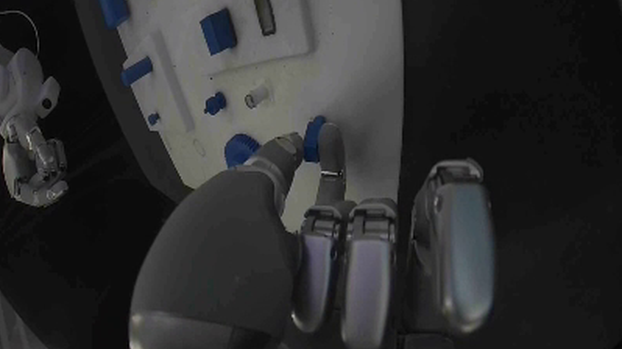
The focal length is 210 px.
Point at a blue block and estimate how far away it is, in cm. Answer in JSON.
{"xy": [219, 30], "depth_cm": 12.5}
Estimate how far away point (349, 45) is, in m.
0.11
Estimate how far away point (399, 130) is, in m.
0.11
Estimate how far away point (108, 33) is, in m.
0.30
